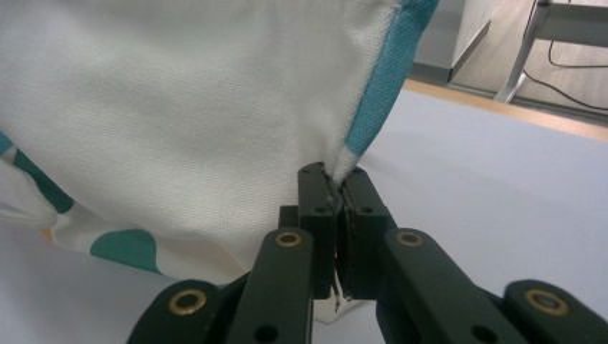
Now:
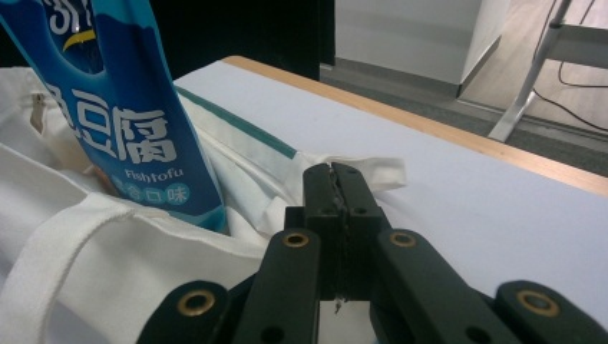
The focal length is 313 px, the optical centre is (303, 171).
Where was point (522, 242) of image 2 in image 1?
[511, 184]
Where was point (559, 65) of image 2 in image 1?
[549, 46]
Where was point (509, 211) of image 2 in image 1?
[498, 156]
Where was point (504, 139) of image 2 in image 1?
hidden
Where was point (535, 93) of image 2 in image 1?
[526, 75]
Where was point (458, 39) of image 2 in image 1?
[447, 22]
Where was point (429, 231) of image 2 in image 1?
[415, 178]
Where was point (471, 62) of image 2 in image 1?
[461, 46]
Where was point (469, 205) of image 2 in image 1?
[456, 153]
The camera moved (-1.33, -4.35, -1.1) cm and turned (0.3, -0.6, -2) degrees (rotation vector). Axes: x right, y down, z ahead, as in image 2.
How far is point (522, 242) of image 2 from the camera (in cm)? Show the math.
Match in image 1: (511, 184)
Lens distortion: small
Corrected for the turn = (511, 184) rotated by (-0.3, 0.6, 2) degrees = (515, 193)
Disparity in y = 193 - 242 = -49 px
Pixels from centre = 193 - 171 = 22 px
Depth = (focal length × move down - pixels from centre × move ahead) / disparity = (313 × (-4.35) - 22 × (-1.1)) / (-49) = (-1361.55 - (-24.2)) / (-49) = -1337.35 / (-49) = 27.3 cm
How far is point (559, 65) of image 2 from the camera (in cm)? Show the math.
Match in image 1: (549, 46)
Lens distortion: small
Corrected for the turn = (549, 46) rotated by (-0.3, 0.6, 2) degrees = (558, 56)
Disparity in y = 56 - 65 = -9 px, too small to triangulate
Depth by eye ≈ 179.9 cm
